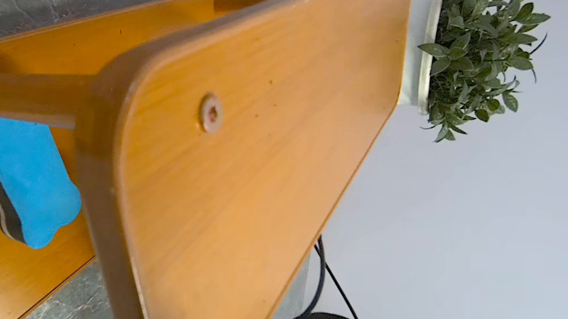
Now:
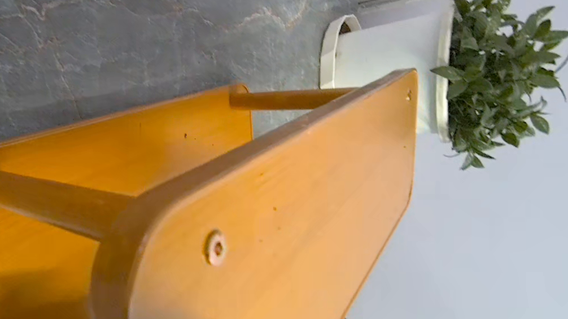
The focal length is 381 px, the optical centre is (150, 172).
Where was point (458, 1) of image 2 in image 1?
out of view
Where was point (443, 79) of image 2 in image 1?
[428, 55]
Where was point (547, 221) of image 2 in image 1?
[504, 189]
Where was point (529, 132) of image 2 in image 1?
[500, 109]
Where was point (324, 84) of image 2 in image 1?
hidden
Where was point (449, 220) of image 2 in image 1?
[417, 186]
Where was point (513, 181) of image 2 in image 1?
[478, 152]
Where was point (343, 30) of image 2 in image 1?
out of view
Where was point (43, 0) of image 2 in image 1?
out of view
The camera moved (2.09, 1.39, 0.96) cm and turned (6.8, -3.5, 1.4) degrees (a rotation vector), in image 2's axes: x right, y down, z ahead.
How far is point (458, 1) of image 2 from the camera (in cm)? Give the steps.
Match in image 1: out of view, so can't triangulate
Depth by eye ≈ 44.4 cm
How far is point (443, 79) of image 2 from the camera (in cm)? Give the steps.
Match in image 1: (428, 55)
Lens distortion: small, but non-square pixels can throw off triangulation
Depth by eye ≈ 41.8 cm
